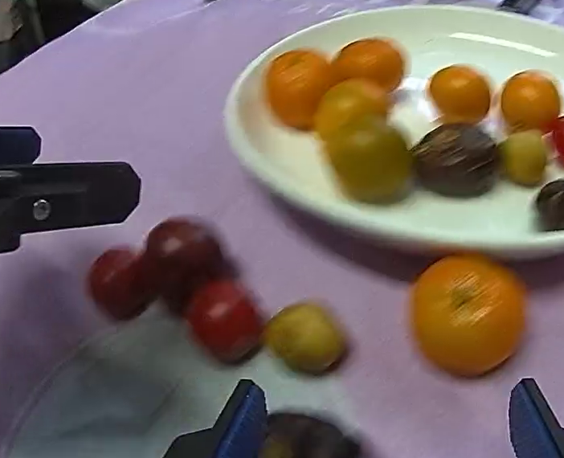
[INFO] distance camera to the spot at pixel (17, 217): 0.11 meters
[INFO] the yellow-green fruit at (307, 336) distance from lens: 0.17 meters
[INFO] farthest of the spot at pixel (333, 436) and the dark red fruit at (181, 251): the dark red fruit at (181, 251)
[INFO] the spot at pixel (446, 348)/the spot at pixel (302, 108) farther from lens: the spot at pixel (302, 108)
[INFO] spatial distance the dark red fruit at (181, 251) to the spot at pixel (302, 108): 0.11 meters
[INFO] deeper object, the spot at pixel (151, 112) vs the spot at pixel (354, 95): the spot at pixel (151, 112)
